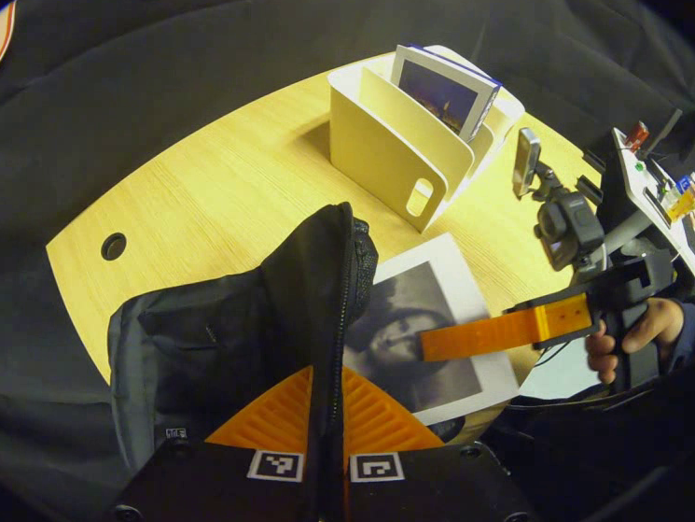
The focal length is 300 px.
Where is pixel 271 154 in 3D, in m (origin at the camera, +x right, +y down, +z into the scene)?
(-0.134, -0.219, 0.496)

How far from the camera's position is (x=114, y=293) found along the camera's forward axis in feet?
1.164

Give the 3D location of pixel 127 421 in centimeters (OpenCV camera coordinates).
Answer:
(-24.7, 21.5, 22.5)

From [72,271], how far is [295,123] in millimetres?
541

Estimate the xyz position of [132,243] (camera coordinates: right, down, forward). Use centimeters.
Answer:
(-35.0, -3.2, 39.5)

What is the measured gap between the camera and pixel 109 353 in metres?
0.265

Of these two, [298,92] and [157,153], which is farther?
[298,92]

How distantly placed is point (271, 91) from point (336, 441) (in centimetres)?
71.8

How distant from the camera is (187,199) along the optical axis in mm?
439

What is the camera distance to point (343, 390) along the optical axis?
11.3cm

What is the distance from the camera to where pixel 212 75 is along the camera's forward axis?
401 mm

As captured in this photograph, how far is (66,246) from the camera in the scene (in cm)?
37.7

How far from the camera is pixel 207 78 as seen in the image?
0.402m

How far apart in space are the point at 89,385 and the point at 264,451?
785 millimetres

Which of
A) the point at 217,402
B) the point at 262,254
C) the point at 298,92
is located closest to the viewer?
the point at 217,402

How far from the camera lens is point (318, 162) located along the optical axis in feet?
1.632

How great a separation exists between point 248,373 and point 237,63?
0.582 meters

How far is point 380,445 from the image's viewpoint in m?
0.079

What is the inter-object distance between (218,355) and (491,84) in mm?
496

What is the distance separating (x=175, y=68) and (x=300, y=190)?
33.4cm

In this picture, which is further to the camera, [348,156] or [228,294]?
[348,156]

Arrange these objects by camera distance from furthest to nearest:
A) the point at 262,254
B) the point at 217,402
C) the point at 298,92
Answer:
the point at 298,92 > the point at 262,254 > the point at 217,402

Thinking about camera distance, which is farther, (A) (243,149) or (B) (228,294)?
(A) (243,149)
